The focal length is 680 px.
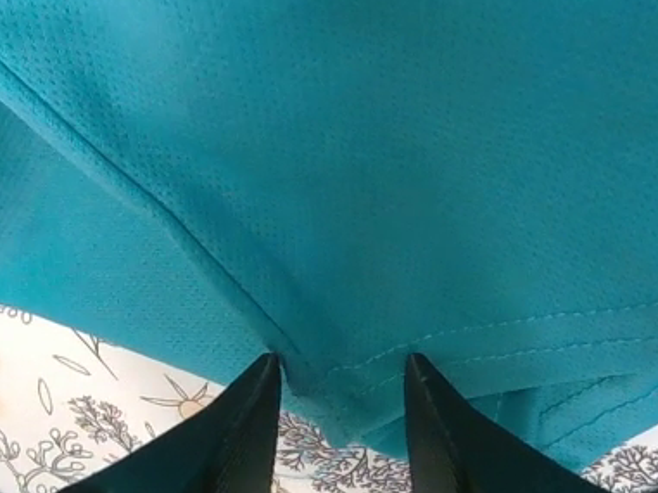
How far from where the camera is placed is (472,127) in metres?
0.10

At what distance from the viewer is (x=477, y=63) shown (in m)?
0.09

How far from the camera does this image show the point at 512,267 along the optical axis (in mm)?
117

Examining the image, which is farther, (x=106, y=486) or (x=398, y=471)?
(x=398, y=471)

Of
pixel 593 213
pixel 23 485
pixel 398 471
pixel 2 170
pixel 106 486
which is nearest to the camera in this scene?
pixel 106 486

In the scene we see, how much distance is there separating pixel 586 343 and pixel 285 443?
0.299 feet

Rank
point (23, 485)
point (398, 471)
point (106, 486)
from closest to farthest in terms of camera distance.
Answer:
point (106, 486)
point (398, 471)
point (23, 485)

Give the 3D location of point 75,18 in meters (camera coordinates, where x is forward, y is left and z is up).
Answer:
(0.103, 0.038, 0.034)

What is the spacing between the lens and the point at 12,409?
7.94 inches

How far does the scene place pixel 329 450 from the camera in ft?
0.58

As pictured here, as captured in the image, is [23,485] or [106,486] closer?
[106,486]

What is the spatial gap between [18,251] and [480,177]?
103mm

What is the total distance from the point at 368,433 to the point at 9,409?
11.6cm

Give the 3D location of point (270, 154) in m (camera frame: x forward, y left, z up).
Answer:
(0.114, 0.010, 0.015)

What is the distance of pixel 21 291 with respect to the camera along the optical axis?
15.9cm

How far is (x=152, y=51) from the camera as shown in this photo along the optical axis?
10.2 cm

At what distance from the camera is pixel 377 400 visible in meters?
0.15

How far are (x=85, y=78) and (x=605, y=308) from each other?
94 mm

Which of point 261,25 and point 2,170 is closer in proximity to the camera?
point 261,25

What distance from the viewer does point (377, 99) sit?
0.336 ft

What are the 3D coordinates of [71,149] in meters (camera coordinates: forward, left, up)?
(0.116, 0.043, 0.016)

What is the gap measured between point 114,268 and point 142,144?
4.1cm

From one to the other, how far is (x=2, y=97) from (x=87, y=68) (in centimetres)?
1.7
